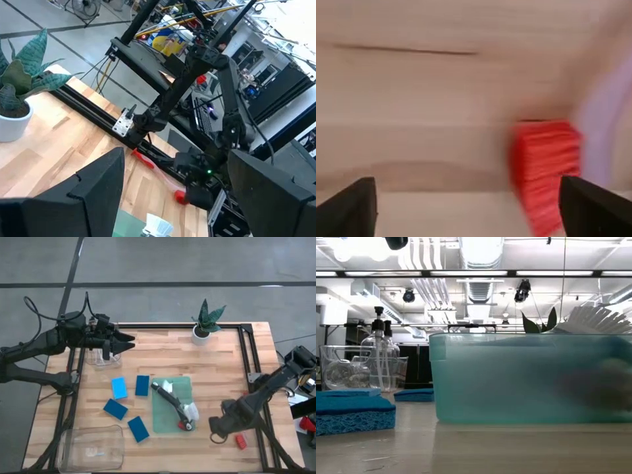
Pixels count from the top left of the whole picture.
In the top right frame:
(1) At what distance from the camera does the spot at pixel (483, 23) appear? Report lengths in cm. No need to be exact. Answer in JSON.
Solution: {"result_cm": 16}
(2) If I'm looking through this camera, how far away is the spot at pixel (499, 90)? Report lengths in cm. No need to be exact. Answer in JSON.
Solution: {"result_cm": 18}
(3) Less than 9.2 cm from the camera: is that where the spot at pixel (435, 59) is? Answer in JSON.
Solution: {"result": false}
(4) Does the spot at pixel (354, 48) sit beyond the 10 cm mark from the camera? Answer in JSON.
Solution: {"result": true}
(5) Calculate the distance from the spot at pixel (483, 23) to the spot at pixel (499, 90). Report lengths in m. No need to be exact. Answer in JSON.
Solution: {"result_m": 0.03}
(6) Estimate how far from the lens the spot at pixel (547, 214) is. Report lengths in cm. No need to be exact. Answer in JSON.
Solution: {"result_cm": 19}
